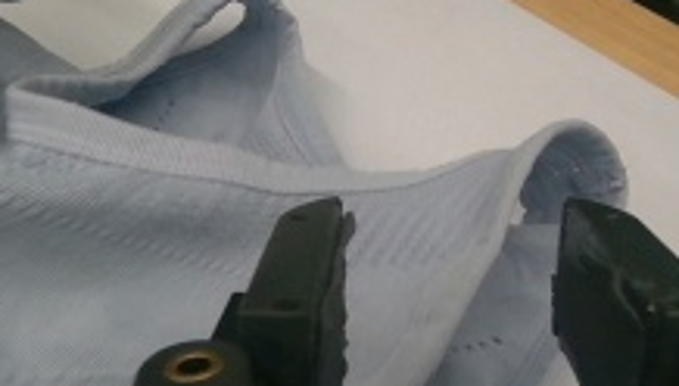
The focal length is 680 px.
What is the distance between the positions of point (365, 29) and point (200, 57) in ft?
0.291

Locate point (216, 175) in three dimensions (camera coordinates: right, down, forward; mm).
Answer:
(-35, -5, 197)

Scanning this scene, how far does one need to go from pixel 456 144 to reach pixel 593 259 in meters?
0.190

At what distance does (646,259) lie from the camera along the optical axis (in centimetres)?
8.0

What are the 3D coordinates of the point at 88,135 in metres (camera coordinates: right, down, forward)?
(-0.069, -0.016, 0.194)

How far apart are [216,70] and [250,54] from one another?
0.048ft

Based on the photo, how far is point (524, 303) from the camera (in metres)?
0.209

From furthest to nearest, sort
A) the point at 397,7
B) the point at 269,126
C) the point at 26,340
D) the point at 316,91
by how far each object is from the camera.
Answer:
the point at 397,7
the point at 316,91
the point at 269,126
the point at 26,340

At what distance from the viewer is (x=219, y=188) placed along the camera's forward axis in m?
0.197

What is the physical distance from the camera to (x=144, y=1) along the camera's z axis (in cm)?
32.3

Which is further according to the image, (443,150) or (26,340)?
(443,150)

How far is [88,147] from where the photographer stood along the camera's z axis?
19.3 centimetres

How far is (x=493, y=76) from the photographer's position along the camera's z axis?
1.006 ft

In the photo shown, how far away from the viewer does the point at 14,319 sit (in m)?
0.192

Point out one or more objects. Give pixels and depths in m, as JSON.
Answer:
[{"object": "cloth", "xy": [48, 256], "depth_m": 0.195}]

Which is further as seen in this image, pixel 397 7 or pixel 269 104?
pixel 397 7

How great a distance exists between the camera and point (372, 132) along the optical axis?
0.903ft

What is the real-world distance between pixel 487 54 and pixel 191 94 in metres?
0.141
